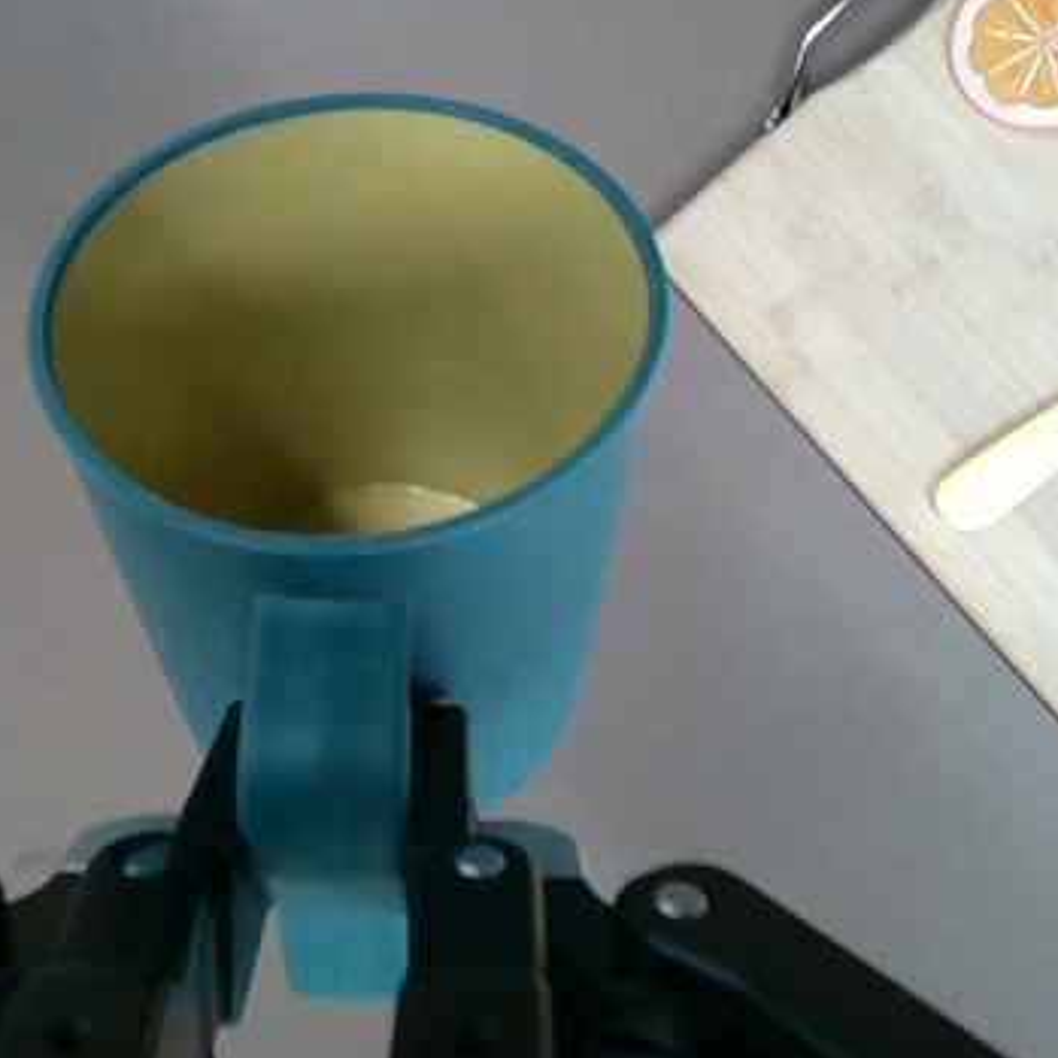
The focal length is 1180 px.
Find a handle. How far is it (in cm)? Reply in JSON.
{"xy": [989, 483], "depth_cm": 41.4}
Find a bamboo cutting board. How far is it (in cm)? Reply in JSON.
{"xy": [914, 268], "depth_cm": 41.3}
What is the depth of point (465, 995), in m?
0.090
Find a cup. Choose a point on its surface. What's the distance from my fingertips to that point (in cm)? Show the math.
Where the fingertips would meet: at (342, 818), depth ≈ 16.4 cm
Cup: at (350, 331), depth ≈ 18.4 cm
Forward = object depth − fingertip depth = 18.4 − 16.4 = 2.0 cm
Right of the fingertips ≈ 0.0 cm
Down from the fingertips ≈ -6.9 cm
Straight-line distance = √(forward² + right² + down²) = √(2.0² + 0.0² + (-6.9)²) = 7.2 cm
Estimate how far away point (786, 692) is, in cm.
45.1
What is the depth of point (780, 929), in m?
0.106
